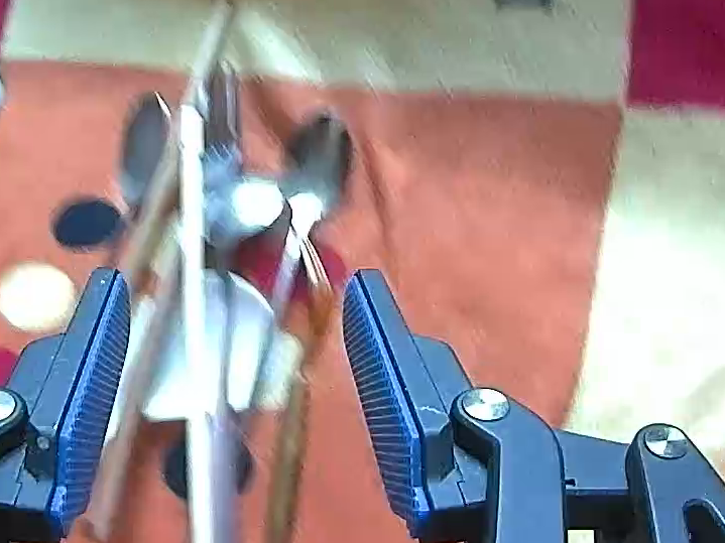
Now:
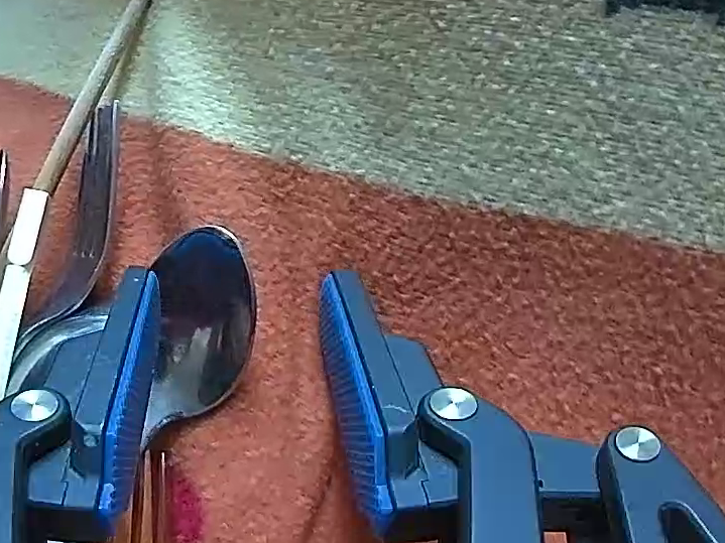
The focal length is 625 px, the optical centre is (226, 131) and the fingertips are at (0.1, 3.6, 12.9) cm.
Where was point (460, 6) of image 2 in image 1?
[430, 7]
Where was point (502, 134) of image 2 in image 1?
[461, 65]
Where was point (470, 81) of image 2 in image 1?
[442, 42]
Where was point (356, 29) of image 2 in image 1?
[377, 19]
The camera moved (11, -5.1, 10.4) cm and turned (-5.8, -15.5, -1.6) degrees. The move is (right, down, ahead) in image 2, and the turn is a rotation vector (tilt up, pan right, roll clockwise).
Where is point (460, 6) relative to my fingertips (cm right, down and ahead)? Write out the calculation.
Same point in image 1: (430, 7)
Lens distortion: large, but it has little effect on this depth
With the camera's turn undone = (430, 7) rotated by (5.8, 15.5, 1.6) degrees = (656, -75)
Disparity in x = 656 − 460 = 196 px
Pixels from centre = 656 − 226 = 430 px
Depth = (focal length × move right − pixels from centre × move ahead) ÷ disparity = (625 × 11 − 430 × 10.4) ÷ 196 = (6875 − 4472) ÷ 196 = 2403 ÷ 196 = 12.3 cm
Right of the camera ≈ 4.9 cm
Down from the camera ≈ -2.6 cm
Offset = (right, down, depth) − fingertips = (4.9, -2.6, 12.3) − (0.1, 3.6, 12.9) = (4.8, -6.2, -0.6) cm
Is that point where the fingertips would close? no
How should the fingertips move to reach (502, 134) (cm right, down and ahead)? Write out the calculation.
Same point in image 1: (461, 65)
Lens distortion: large, but it has little effect on this depth
With the camera's turn undone = (461, 65) rotated by (5.8, 15.5, 1.6) degrees = (692, -6)
Disparity in x = 692 − 502 = 190 px
Pixels from centre = 692 − 226 = 466 px
Depth = (focal length × move right − pixels from centre × move ahead) ÷ disparity = (625 × 11 − 466 × 10.4) ÷ 190 = (6875 − 4846.4) ÷ 190 = 2028.6 ÷ 190 = 10.7 cm
Right of the camera ≈ 5.1 cm
Down from the camera ≈ 0.1 cm
Offset = (right, down, depth) − fingertips = (5.1, 0.1, 10.7) − (0.1, 3.6, 12.9) = (5.0, -3.5, -2.2) cm
Is that point where the fingertips would close? no
